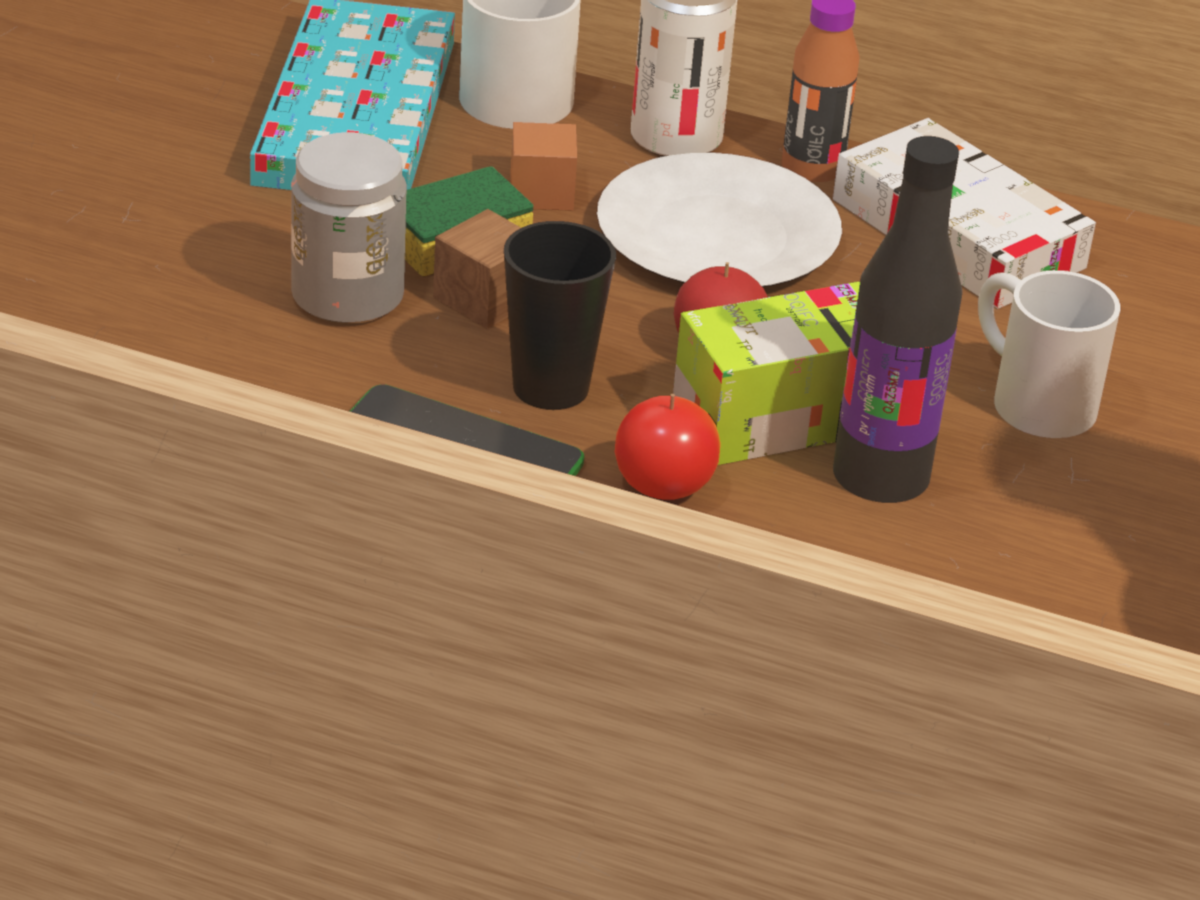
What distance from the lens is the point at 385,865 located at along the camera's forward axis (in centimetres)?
114.4

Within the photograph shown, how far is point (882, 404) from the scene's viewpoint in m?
1.655

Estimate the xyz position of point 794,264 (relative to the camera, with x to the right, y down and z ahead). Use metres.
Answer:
(0.130, -0.124, 1.874)

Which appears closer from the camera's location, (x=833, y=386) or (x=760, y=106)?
(x=833, y=386)

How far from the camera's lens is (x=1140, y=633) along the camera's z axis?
5.307ft

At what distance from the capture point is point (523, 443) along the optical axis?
1.708 m

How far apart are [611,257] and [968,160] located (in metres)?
0.353

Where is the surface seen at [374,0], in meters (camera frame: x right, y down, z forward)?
(-0.195, -0.389, 2.433)

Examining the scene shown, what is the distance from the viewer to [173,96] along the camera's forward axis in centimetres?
201.7

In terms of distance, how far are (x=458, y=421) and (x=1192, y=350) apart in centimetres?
49.4

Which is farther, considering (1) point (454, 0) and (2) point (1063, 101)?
(1) point (454, 0)

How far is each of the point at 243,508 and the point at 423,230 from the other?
801 mm

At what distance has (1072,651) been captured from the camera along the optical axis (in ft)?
3.143

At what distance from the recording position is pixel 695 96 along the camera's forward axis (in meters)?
1.959

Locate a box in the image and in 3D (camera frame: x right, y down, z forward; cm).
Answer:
(355, 83), at (-17.3, -26.0, 199.5)

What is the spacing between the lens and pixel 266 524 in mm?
1058

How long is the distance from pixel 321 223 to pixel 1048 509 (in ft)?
1.583

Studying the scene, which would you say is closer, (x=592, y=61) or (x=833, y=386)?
(x=833, y=386)
